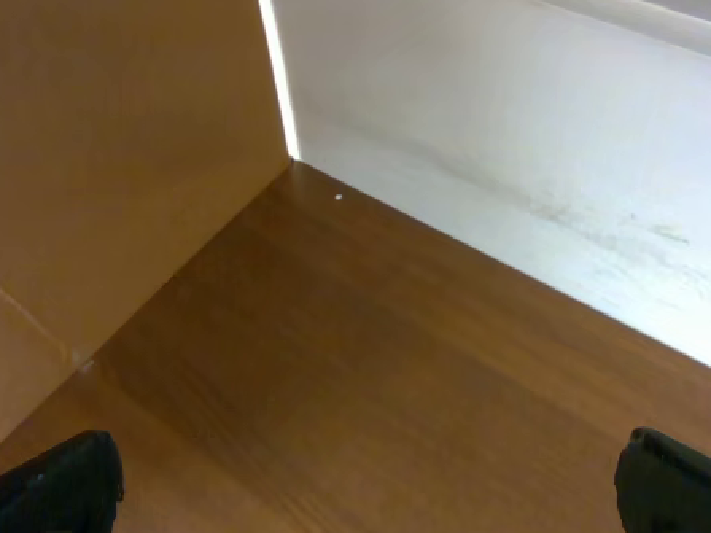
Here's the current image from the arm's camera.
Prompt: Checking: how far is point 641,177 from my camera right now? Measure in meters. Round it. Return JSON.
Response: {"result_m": 0.51}

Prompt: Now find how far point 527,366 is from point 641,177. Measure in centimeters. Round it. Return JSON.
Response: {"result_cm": 26}

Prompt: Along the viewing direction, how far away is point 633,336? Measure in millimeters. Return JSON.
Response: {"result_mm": 652}

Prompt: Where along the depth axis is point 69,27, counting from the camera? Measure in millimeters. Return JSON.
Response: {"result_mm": 484}

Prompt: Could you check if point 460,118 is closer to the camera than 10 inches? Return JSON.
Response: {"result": false}

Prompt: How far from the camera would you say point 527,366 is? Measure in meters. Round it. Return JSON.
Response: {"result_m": 0.63}

